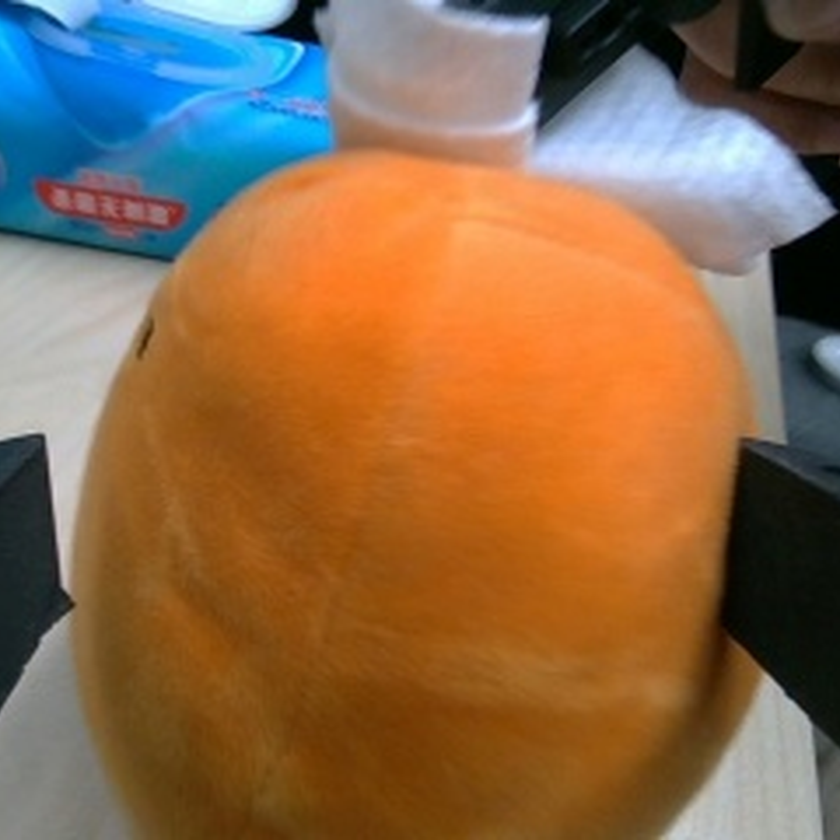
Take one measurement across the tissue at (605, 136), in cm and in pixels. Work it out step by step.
Physical span ≈ 8.0 cm
Edges: (326, 43), (831, 212)
Span in the image = √((831 - 326)² + (212 - 43)²) = 533 px
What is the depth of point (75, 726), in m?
0.173
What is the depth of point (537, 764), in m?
0.070
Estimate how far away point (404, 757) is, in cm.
6.8
